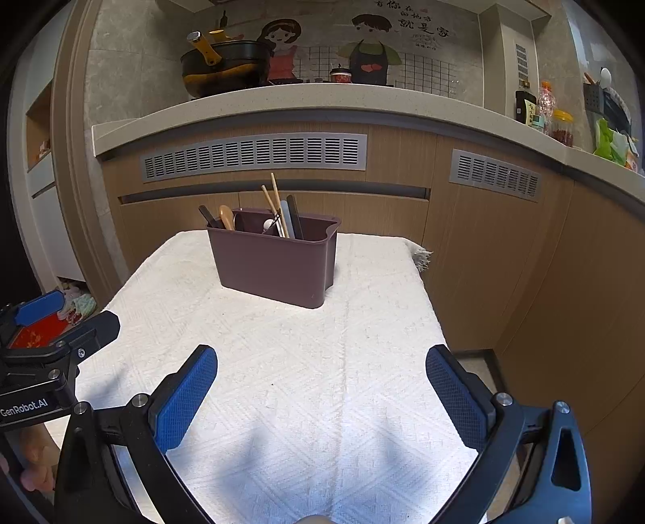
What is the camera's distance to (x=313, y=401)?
226mm

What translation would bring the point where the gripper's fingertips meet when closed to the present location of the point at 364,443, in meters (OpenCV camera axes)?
(0.039, 0.118, 0.056)

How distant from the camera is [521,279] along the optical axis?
0.581m

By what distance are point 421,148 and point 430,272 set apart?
0.314 metres

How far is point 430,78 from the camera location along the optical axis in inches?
29.01

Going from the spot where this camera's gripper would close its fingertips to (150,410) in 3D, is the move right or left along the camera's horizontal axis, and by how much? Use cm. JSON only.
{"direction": "left", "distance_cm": 5.7}

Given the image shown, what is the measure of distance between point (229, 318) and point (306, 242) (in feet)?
0.498

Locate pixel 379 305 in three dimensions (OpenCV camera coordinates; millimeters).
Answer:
(85, 47, 352)

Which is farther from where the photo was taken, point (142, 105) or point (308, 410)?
point (142, 105)

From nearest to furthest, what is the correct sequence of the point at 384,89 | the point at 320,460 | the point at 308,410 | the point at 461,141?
the point at 320,460
the point at 308,410
the point at 384,89
the point at 461,141

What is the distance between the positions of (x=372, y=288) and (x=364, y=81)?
0.919 metres

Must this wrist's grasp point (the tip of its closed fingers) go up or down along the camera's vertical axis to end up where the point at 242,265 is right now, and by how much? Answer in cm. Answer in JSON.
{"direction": "up", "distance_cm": 4.8}

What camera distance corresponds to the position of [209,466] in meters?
0.155

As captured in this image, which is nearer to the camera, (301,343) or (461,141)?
(301,343)

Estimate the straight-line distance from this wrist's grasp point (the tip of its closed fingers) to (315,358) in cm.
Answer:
15.6

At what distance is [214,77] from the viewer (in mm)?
511

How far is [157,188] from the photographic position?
542 mm

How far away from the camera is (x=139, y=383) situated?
0.710 ft

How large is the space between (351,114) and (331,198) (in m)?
0.193

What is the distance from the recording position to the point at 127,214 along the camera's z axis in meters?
0.588

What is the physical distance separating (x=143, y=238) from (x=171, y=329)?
51.5 cm

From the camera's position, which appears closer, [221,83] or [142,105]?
[221,83]

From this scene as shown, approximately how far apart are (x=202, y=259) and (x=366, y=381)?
1.257 feet

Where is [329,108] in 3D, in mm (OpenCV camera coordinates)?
(18, -327, 414)

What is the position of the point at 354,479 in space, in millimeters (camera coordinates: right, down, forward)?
(28, 174, 154)

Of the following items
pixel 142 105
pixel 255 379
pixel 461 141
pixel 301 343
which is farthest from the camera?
pixel 142 105

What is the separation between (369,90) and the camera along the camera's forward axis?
1.237ft
